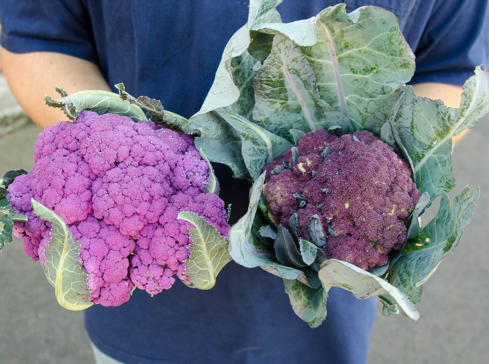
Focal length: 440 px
To fit around the green leaf at [358, 59], the fingers should spread 12.4 cm.
Going straight from the cauliflower leaf at [432, 244] to the green leaf at [358, 59] covers 20.6 cm.
